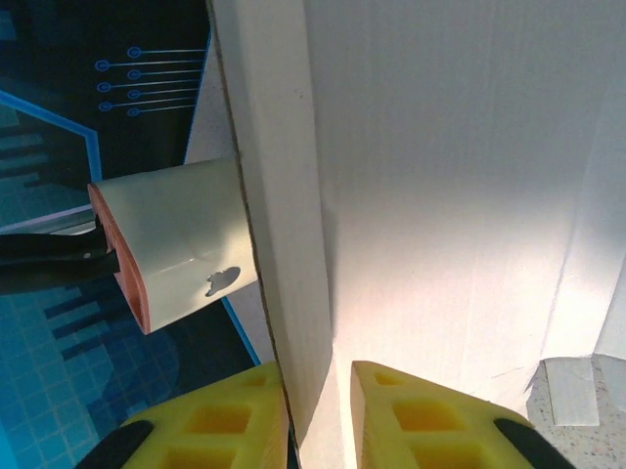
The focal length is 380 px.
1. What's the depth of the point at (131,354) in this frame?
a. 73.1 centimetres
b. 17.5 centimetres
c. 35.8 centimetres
a.
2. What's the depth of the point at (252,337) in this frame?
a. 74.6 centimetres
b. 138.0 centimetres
a.
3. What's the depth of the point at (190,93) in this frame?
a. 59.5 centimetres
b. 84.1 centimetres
a.
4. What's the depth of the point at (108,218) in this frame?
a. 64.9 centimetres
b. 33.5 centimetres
b.
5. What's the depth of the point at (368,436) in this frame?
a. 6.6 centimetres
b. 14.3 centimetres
a.
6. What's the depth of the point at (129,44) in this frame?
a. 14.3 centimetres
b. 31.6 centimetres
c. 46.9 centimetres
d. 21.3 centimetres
c.
